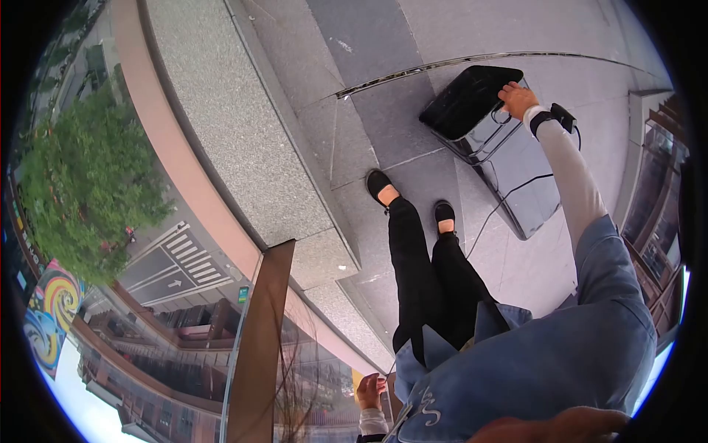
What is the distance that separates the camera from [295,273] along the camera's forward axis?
803mm

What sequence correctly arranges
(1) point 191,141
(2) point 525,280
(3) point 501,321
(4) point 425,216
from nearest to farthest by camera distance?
(3) point 501,321 → (1) point 191,141 → (4) point 425,216 → (2) point 525,280

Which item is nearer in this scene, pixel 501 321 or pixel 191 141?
pixel 501 321

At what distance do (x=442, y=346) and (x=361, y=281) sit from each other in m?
0.739

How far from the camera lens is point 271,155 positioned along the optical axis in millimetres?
577

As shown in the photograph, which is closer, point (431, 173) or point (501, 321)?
point (501, 321)

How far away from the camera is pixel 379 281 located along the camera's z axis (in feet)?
3.656

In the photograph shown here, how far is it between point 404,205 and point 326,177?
29.4cm

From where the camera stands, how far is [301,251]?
0.750 m

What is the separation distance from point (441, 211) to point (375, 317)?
2.489 ft

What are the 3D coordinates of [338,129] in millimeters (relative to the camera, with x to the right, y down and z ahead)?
(-40, -294, 744)

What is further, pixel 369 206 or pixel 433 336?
pixel 369 206

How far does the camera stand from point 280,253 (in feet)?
2.248

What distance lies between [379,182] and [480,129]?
1.345 feet

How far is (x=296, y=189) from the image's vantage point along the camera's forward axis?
63.9 centimetres

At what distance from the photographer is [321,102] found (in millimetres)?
700

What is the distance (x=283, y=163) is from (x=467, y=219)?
0.830 m

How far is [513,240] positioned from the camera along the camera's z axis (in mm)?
1054

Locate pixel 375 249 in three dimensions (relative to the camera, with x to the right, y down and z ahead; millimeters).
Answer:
(109, 157, 1001)

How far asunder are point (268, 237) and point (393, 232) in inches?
16.13

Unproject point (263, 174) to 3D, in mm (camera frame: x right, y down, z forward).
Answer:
(-245, -113, 601)

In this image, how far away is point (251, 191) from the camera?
0.622m

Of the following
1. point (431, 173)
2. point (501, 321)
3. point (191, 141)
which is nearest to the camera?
point (501, 321)
